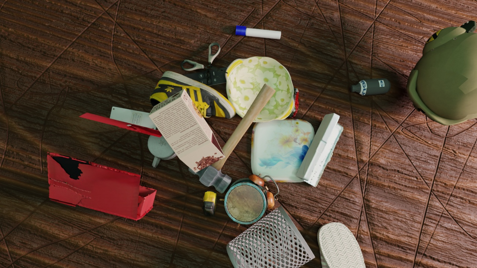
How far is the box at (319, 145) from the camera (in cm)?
95.2
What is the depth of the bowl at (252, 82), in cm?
98.3
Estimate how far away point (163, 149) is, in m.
0.92
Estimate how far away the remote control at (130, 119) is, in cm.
98.9
